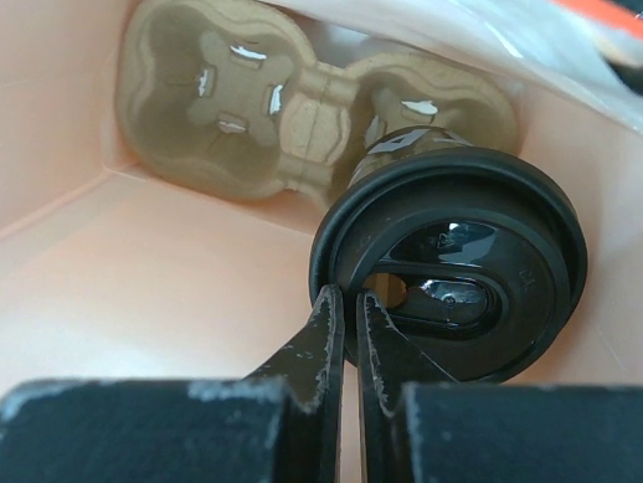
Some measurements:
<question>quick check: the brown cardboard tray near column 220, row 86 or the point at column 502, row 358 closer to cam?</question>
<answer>The closer one is the point at column 502, row 358.</answer>
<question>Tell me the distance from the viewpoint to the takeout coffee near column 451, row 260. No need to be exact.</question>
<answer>Close to 6 inches.</answer>
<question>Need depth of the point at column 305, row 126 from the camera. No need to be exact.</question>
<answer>Its depth is about 10 inches.</answer>
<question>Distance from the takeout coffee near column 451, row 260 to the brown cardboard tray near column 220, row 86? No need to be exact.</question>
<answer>Straight line: 8 inches.</answer>
